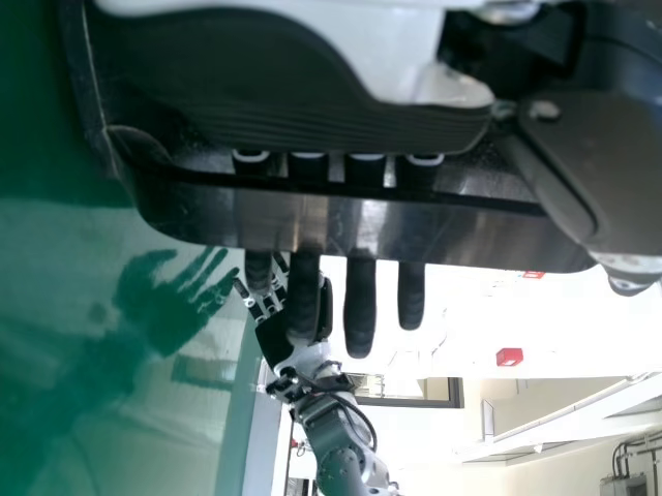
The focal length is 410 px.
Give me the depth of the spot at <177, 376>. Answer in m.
0.284 metres.
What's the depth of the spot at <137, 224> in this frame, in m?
0.209 metres.
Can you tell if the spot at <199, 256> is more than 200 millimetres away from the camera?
Yes.
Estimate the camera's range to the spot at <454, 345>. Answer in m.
1.172 metres.
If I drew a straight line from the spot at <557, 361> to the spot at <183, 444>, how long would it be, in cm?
127.0 centimetres.
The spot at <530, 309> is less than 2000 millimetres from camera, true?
Yes.
